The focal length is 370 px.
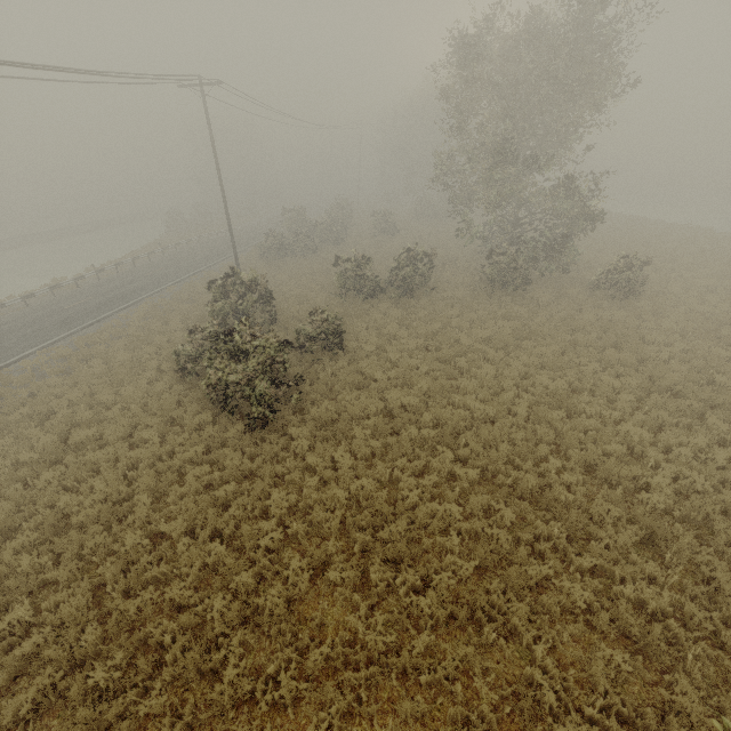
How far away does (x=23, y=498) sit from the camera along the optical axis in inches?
396

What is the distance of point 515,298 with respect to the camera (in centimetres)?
2030

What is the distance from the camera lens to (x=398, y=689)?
20.1 feet

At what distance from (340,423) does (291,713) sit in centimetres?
679

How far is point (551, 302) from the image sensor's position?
19719 millimetres

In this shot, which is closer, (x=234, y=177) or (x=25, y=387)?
(x=25, y=387)

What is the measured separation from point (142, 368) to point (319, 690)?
1489 centimetres

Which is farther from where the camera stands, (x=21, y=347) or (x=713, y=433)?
(x=21, y=347)

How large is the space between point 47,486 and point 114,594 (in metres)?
4.84

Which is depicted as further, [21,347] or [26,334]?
[26,334]

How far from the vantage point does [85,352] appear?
17.4 meters

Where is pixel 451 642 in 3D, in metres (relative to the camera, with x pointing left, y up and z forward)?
(-1.57, -5.06, 6.67)

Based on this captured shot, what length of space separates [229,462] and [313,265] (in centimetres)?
2158

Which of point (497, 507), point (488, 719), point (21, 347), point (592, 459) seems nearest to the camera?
point (488, 719)

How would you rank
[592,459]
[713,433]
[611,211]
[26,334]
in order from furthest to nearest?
[611,211], [26,334], [713,433], [592,459]

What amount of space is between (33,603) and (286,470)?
5.86 meters

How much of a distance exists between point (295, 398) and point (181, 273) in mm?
22735

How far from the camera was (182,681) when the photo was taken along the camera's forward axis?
6.37 meters

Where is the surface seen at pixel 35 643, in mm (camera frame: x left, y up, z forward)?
(6064, -5118, 6727)

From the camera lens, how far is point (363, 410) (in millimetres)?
12586

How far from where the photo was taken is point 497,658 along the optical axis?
21.1ft

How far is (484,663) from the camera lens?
19.9ft

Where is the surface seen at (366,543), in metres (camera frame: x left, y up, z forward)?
(-0.01, -4.06, 8.35)
